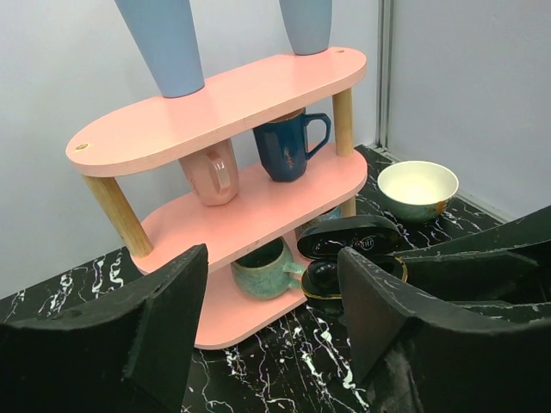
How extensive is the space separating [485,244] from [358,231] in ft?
0.20

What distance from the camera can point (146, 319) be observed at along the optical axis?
0.08 m

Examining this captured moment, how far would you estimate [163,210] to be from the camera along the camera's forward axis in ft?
1.77

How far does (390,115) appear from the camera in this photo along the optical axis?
91.5cm

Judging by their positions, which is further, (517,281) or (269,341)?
(269,341)

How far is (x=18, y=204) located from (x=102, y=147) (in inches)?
16.66

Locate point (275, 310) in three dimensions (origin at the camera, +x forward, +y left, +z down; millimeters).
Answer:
(556, 3, 166)

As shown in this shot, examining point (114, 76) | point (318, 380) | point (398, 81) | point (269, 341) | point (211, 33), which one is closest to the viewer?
point (318, 380)

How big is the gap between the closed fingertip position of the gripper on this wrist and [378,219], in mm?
57

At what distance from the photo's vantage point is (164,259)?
450 mm

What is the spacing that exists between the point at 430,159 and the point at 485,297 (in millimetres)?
755

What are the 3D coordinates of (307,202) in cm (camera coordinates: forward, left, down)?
(49.4, -4.5, -1.0)

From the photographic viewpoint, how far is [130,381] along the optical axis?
0.07m

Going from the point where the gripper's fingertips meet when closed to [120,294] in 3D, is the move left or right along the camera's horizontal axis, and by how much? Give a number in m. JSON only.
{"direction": "left", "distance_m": 0.040}

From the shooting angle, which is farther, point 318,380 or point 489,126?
point 489,126

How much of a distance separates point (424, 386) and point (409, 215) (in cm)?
64.1

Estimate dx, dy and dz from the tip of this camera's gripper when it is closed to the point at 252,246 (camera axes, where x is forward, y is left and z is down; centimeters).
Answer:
(30.1, 3.0, 3.0)

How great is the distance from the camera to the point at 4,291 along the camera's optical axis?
71.9 cm

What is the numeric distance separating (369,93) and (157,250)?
0.69 m

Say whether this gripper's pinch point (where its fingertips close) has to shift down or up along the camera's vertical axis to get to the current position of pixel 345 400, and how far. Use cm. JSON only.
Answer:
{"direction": "down", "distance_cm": 24.3}

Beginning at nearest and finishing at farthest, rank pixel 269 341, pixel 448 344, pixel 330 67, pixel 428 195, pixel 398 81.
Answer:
pixel 448 344
pixel 330 67
pixel 269 341
pixel 428 195
pixel 398 81

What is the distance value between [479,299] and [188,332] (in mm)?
149

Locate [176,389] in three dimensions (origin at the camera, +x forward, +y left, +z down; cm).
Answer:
(10.6, 3.2, 5.7)

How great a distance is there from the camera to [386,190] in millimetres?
713

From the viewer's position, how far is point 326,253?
175mm

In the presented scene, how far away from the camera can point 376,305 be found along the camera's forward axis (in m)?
0.10

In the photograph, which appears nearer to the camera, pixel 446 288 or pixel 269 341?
pixel 446 288
